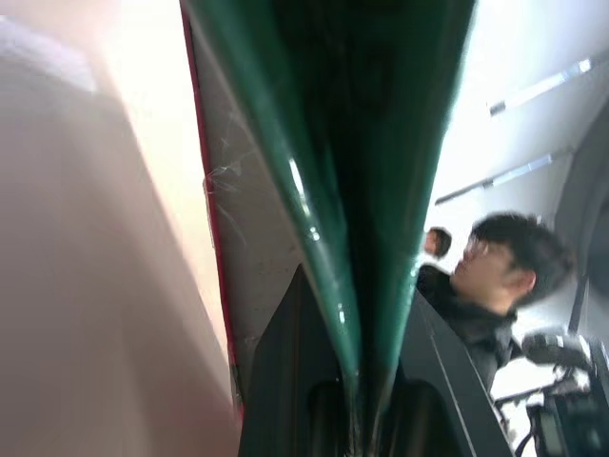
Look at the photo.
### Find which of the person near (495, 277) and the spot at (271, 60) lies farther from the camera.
The person near (495, 277), I'd say.

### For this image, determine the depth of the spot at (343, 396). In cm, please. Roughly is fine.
Approximately 6 cm.

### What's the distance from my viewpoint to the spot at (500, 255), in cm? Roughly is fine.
I'd estimate 88 cm.

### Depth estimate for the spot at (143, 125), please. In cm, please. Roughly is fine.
Its depth is about 23 cm.

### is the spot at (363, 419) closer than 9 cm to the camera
Yes.

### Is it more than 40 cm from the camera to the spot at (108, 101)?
No.

